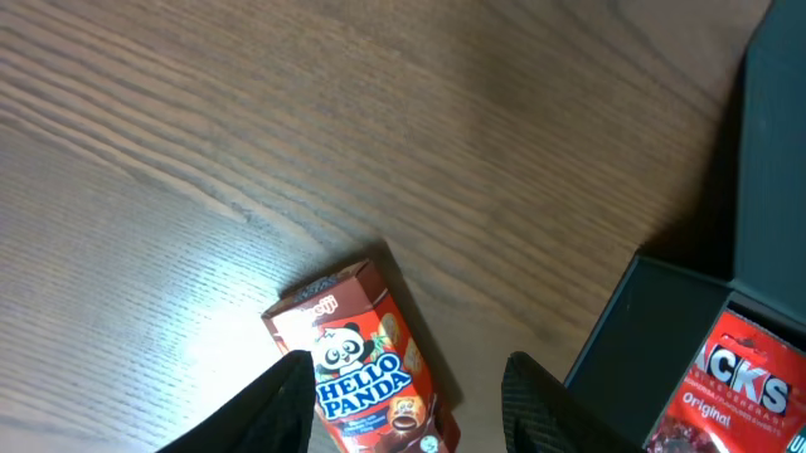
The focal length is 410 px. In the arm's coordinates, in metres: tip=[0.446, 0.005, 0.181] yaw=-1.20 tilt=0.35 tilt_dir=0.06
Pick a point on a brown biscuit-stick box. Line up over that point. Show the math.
Brown biscuit-stick box: at (336, 320)
Going straight down, the gripper lands at: (373, 243)
Offset right in the image ~ -0.024 m
Offset up in the image ~ -0.040 m
Image right, in the arm's axes = (cos(yaw), sin(yaw)) = (cos(-1.20), sin(-1.20)) = (0.362, -0.932)
Image up, in the arm's axes = (-sin(yaw), cos(yaw)) = (0.932, 0.362)
Move = offset right * image right + offset up * image up = -0.024 * (0.362, -0.932) + (-0.040) * (0.932, 0.362) = (-0.046, 0.008) m
Goal = tip + move = (0.446, 0.005) + (-0.046, 0.008) = (0.400, 0.013) m
Distance to move = sqrt((-0.046)**2 + 0.008**2) = 0.047 m
Lined up before moving (within 0.02 m)? 0.047 >= 0.02, so no
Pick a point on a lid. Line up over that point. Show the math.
Lid: at (771, 230)
Going straight down, the gripper lands at: (373, 243)
Offset right in the image ~ 0.229 m
Offset up in the image ~ 0.016 m
Image right, in the arm's axes = (cos(yaw), sin(yaw)) = (cos(-1.20), sin(-1.20)) = (0.362, -0.932)
Image up, in the arm's axes = (-sin(yaw), cos(yaw)) = (0.932, 0.362)
Move = offset right * image right + offset up * image up = 0.229 * (0.362, -0.932) + 0.016 * (0.932, 0.362) = (0.098, -0.208) m
Goal = tip + move = (0.446, 0.005) + (0.098, -0.208) = (0.544, -0.203) m
Distance to move = sqrt(0.098**2 + (-0.208)**2) = 0.230 m
Lined up before moving (within 0.02 m)? 0.230 >= 0.02, so no
